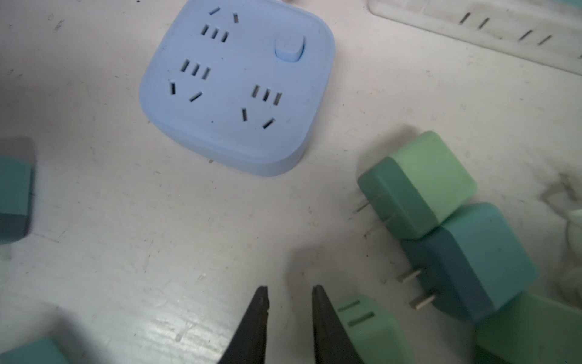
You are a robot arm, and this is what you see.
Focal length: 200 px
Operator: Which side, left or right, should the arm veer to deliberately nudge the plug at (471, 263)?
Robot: right
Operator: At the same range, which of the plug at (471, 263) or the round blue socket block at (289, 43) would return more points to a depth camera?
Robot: the plug
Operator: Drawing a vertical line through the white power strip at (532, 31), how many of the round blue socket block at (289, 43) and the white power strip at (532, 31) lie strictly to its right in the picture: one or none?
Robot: none
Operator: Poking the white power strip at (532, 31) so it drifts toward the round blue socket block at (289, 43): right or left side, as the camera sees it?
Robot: right
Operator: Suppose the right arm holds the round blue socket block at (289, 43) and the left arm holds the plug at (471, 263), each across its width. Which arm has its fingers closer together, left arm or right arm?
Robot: right arm
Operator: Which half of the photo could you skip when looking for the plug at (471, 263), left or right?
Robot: left
